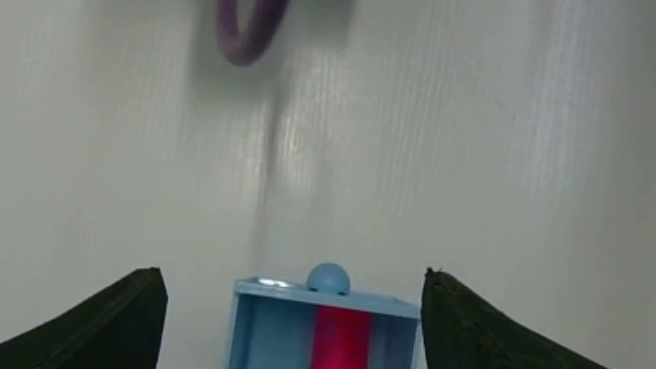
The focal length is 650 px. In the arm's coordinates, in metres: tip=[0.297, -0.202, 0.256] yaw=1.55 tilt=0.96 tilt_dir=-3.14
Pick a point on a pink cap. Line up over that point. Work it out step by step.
Pink cap: at (340, 330)
Where the gripper would land: (311, 277)
Offset right in the picture ≈ 0.013 m
Offset up in the picture ≈ -0.025 m
Picture right, in the arm's axes = (cos(yaw), sin(yaw)) = (cos(1.55), sin(1.55)) = (0.021, 1.000)
Picture up, in the arm's axes = (-sin(yaw), cos(yaw)) = (-1.000, 0.021)
Move = offset right × picture right + offset up × picture up = 0.013 × (0.021, 1.000) + (-0.025) × (-1.000, 0.021) = (0.025, 0.012) m
New position = tip + move = (0.297, -0.202) + (0.025, 0.012) = (0.322, -0.190) m
Length of the move = √(0.025² + 0.012²) = 0.028 m
Already lined up (within 0.02 m)? 0.028 ≥ 0.02, so no
